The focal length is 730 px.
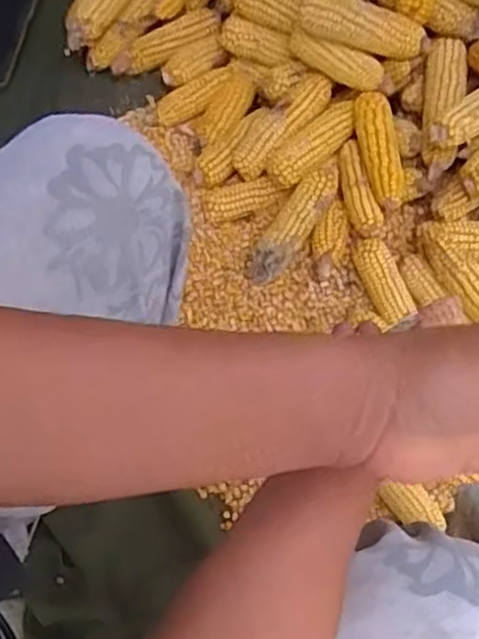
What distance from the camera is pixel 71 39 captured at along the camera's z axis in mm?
968

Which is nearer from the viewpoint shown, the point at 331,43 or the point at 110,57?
the point at 331,43

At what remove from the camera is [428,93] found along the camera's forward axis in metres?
0.92

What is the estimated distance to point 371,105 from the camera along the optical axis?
898 mm

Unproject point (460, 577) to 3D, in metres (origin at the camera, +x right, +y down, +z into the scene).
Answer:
(0.113, 0.132, 0.360)

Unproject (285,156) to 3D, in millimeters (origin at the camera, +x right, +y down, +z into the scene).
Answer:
(56, -191, 908)

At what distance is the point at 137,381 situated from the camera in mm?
299

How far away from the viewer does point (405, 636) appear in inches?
13.39

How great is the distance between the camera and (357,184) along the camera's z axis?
89.1 cm

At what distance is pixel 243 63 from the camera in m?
0.98

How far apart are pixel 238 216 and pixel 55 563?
0.47 meters

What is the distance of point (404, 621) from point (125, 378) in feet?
0.61

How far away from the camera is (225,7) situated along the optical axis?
3.383 feet

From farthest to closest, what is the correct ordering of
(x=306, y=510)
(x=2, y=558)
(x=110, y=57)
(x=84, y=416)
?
(x=110, y=57), (x=2, y=558), (x=306, y=510), (x=84, y=416)

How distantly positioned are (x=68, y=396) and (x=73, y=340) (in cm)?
2.4

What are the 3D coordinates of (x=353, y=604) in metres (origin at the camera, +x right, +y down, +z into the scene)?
(0.059, 0.148, 0.363)

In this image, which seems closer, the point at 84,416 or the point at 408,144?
the point at 84,416

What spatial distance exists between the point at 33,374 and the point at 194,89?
775mm

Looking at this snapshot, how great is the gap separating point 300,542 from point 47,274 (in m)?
0.21

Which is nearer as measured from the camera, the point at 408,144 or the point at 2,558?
the point at 2,558

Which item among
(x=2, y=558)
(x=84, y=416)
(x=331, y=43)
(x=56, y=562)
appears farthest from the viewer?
(x=331, y=43)

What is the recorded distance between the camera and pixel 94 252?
0.45 meters

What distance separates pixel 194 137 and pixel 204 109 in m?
0.04
